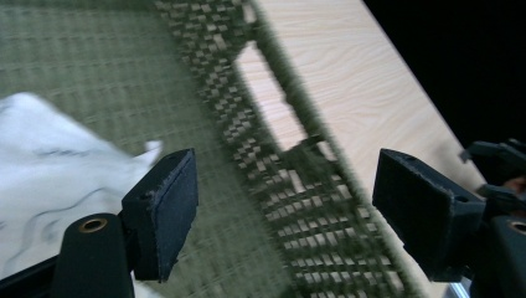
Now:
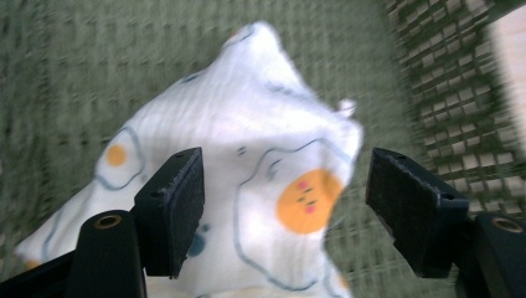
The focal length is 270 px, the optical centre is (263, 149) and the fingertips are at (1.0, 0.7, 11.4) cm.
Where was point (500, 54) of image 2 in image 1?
[246, 82]
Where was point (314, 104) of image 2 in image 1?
[101, 156]
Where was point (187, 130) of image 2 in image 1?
out of view
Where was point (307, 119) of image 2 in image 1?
[81, 174]
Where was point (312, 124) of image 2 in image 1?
[88, 178]
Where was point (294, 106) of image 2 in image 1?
[67, 165]
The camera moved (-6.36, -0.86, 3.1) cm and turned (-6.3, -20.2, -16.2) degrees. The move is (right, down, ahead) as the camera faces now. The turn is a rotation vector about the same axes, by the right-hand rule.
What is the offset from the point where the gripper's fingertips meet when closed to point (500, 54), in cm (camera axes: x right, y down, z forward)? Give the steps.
In image 1: (246, 82)
Lens distortion: small
With the camera's turn undone = (246, 82) rotated by (6.3, 20.2, 16.2) degrees = (370, 57)
Parallax in x = 370 - 500 = -130 px
Pixels from centre = 370 - 263 = 107 px
Depth = (focal length · move right - pixels from centre · move ahead) / parallax = (270 · (-6.36) - 107 · 3.1) / (-130) = (-1717.2 - 331.7) / (-130) = -2048.9 / (-130) = 15.8 cm
Right of the camera = (x - centre x) · depth / focal length = (500 - 263) · 15.8 / 270 = 13.9 cm
Down from the camera = (y - centre y) · depth / focal length = (54 - 149) · 15.8 / 270 = -5.6 cm
From the fingertips = (right, down, depth) - fingertips = (13.9, -5.6, 15.8) - (1.0, 0.7, 11.4) = (12.9, -6.3, 4.4) cm
Would closing now pinch that exact spot? no
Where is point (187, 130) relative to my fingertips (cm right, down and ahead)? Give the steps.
In image 1: out of view, so can't triangulate
Depth by eye ≈ 13.3 cm
Right of the camera = (x - centre x) · depth / focal length = (187 - 263) · 13.3 / 270 = -3.7 cm
Down from the camera = (y - centre y) · depth / focal length = (130 - 149) · 13.3 / 270 = -0.9 cm
From the fingertips = (right, down, depth) - fingertips = (-3.7, -0.9, 13.3) - (1.0, 0.7, 11.4) = (-4.7, -1.6, 1.9) cm
Would closing now pinch that exact spot? no
